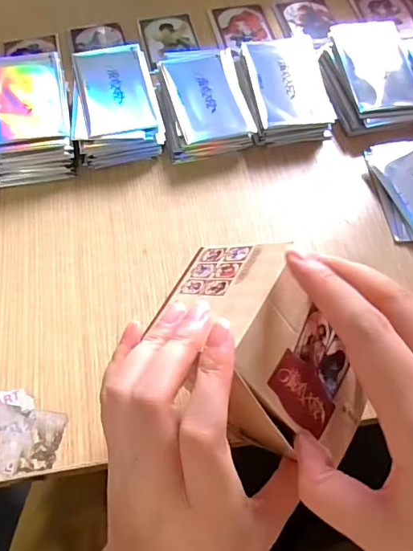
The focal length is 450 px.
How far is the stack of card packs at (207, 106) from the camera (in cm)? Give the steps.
Edges: (198, 50), (217, 154)
True size ~ 9.4 cm
Size in the image = sqrt((217 - 198)**2 + (154 - 50)**2) = 106 px
Distance from the camera = focal length * true size / size in the image = 450 * 9.4 / 106 = 39.9 cm
